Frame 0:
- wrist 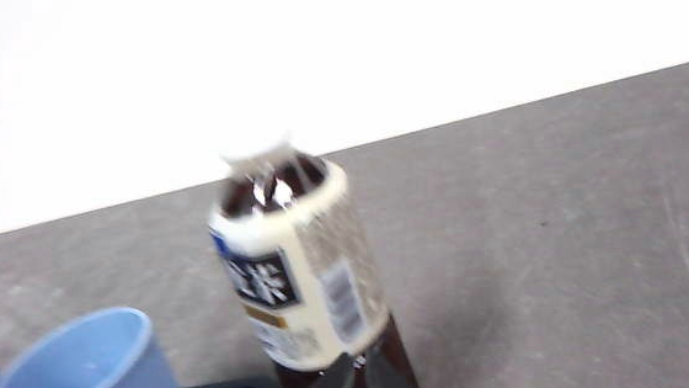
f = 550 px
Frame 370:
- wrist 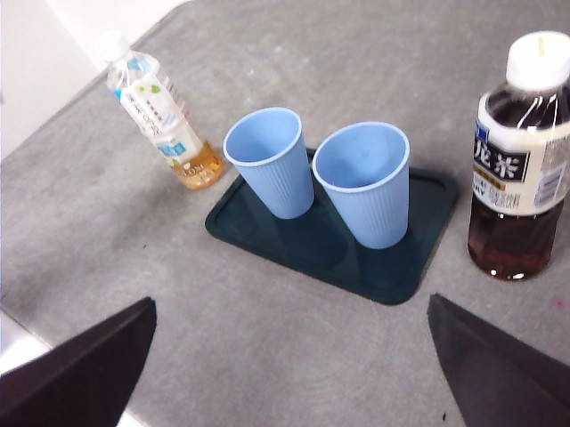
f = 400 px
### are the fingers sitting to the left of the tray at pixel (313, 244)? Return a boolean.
True

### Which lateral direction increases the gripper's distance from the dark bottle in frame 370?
Left

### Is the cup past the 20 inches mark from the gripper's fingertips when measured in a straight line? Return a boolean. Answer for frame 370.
False

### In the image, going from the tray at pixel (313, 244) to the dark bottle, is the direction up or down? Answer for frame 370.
Up

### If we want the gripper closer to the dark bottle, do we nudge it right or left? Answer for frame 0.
Left

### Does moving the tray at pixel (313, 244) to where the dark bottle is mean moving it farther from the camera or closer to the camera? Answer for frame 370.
Closer

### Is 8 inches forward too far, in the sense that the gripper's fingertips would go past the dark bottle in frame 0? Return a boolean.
True

